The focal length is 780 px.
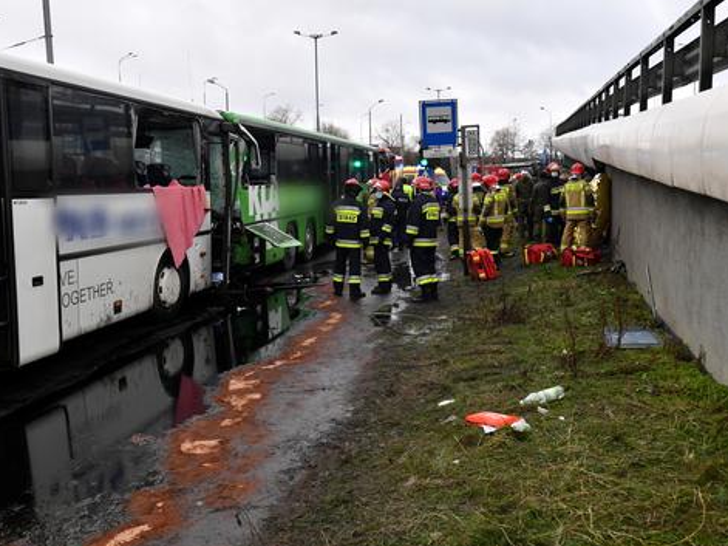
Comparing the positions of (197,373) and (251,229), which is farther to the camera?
(251,229)

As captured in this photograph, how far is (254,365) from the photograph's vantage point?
8133 millimetres

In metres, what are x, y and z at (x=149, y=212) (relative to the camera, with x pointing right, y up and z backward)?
(-2.58, 0.73, -9.53)

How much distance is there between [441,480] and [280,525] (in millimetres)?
933

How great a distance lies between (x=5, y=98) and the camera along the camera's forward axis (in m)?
6.88

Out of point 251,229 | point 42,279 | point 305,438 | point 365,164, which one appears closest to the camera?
point 305,438

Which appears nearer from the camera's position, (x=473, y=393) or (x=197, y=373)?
(x=473, y=393)

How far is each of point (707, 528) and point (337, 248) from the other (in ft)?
31.0

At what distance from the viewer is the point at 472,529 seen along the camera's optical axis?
370 centimetres

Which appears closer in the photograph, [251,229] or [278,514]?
[278,514]

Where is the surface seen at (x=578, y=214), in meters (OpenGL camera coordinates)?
(3.57, 0.98, -12.84)

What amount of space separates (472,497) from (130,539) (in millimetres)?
1858

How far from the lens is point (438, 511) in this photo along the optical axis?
4058mm

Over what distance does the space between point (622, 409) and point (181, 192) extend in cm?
696

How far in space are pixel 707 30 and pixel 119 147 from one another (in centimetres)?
618

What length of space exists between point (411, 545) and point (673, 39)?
22.2 ft

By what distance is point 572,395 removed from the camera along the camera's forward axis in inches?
222

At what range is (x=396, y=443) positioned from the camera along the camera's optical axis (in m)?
5.44

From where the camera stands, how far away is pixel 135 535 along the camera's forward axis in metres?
4.33

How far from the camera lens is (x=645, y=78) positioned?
400 inches

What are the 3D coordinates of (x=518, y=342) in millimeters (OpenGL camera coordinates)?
(1563, -703, -7844)

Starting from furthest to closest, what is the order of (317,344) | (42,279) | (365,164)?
(365,164), (317,344), (42,279)

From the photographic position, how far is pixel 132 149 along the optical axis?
9.17 m
